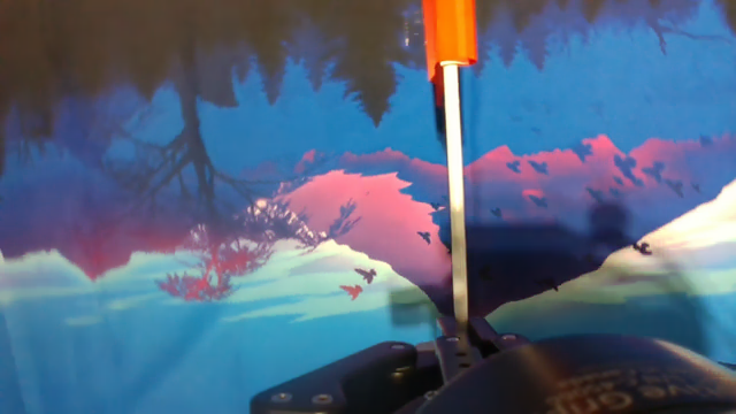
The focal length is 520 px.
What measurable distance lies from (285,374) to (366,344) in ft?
0.260

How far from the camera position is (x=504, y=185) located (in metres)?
0.427

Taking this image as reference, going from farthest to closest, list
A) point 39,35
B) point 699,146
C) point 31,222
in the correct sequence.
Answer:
point 31,222, point 39,35, point 699,146

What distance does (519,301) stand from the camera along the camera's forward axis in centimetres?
44.2

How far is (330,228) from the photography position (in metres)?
0.445

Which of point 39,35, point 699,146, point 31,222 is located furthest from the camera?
point 31,222

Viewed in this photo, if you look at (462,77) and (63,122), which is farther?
(63,122)

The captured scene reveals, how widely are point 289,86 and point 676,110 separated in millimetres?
307

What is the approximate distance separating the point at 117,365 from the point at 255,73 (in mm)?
299

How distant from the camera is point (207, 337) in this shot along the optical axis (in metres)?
0.473

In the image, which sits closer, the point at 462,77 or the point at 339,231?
the point at 462,77

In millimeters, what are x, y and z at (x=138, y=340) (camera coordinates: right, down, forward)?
(-218, 121, 481)

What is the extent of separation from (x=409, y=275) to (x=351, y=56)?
18.9 cm

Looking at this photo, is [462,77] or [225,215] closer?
[462,77]

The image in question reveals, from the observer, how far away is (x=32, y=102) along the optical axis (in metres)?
0.453

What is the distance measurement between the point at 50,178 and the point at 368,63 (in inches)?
11.81

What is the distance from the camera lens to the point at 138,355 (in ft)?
1.585

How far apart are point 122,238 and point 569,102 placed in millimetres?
399

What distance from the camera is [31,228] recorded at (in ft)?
1.550

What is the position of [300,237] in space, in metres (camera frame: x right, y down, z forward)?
(-0.065, 0.025, 0.449)

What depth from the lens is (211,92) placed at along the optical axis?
17.21 inches

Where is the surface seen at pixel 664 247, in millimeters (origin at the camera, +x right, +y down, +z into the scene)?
(234, 31, 424)

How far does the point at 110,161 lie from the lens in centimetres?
45.5
